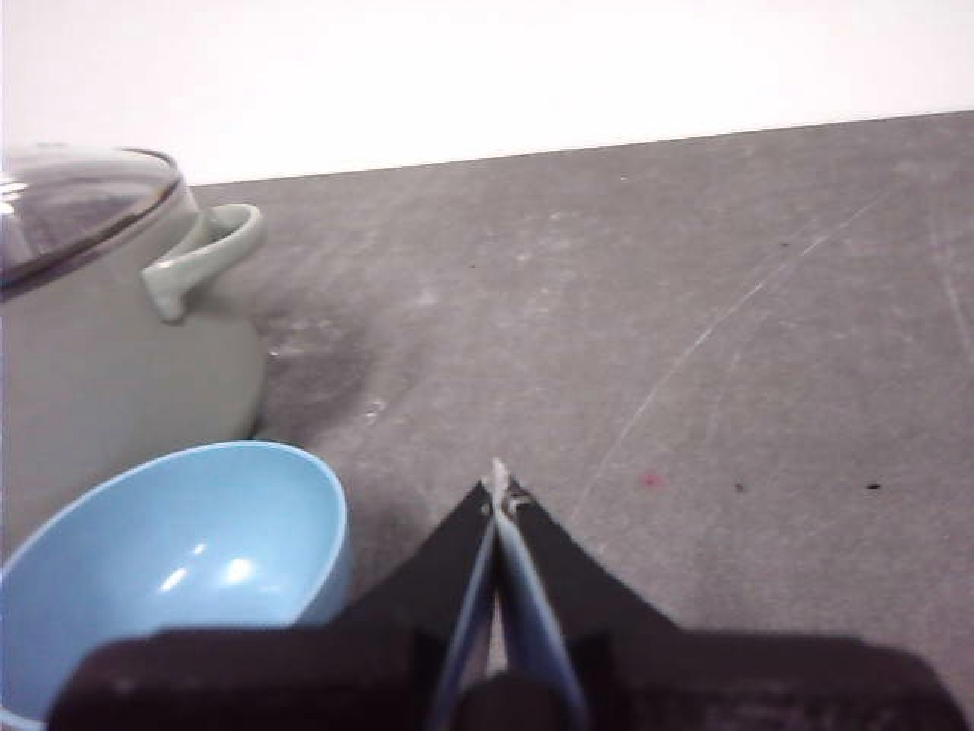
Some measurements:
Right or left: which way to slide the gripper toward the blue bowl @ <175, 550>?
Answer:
I'd say left.
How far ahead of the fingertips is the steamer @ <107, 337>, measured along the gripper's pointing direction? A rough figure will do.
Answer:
14cm ahead.
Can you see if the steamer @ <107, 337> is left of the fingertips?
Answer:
Yes
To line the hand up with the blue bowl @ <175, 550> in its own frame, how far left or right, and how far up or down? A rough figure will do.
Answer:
Move the gripper 13cm left and 10cm down.
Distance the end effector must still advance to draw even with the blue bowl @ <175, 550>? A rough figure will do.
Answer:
12cm along the approach axis.
